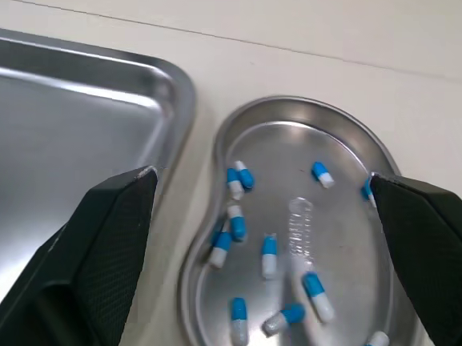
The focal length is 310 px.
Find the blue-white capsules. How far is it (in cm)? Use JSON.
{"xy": [268, 255], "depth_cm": 16.8}
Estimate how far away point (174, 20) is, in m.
0.31
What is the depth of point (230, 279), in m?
0.16
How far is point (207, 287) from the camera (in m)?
0.15
